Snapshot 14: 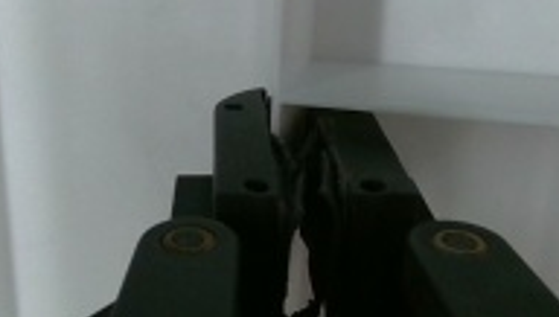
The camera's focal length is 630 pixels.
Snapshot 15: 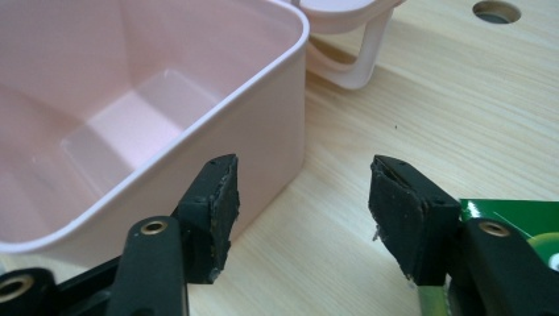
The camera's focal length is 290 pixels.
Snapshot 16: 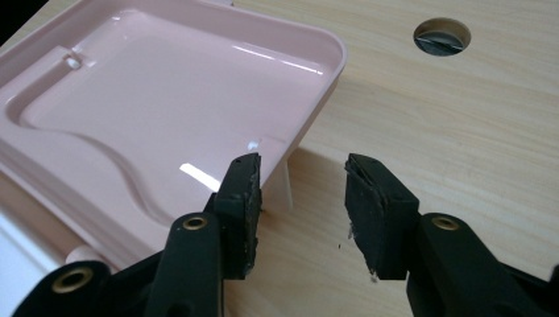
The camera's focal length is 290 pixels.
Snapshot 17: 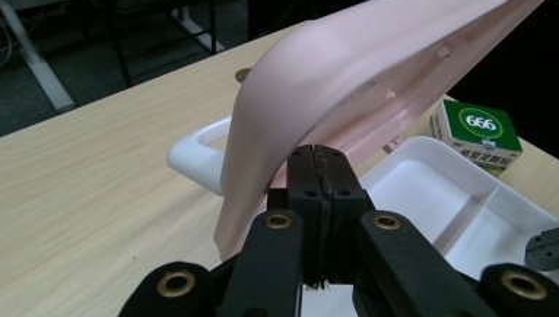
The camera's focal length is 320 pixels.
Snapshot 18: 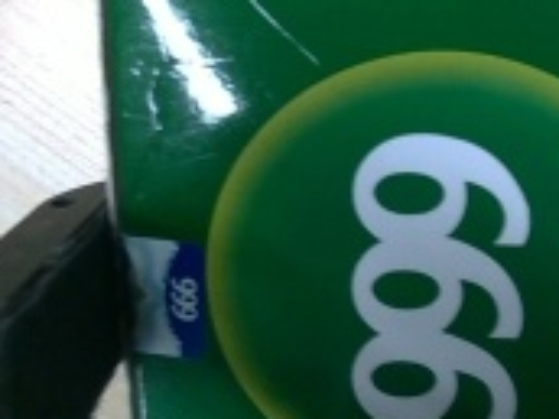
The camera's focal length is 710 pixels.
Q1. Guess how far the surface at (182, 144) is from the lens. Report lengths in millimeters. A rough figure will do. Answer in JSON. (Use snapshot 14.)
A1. {"estimate_mm": 114}

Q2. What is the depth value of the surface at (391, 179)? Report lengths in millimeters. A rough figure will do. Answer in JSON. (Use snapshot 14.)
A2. {"estimate_mm": 73}

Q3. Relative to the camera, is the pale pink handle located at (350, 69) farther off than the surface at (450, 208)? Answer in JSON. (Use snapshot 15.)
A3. {"estimate": true}

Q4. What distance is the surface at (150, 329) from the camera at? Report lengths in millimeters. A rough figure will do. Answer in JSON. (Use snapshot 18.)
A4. {"estimate_mm": 81}

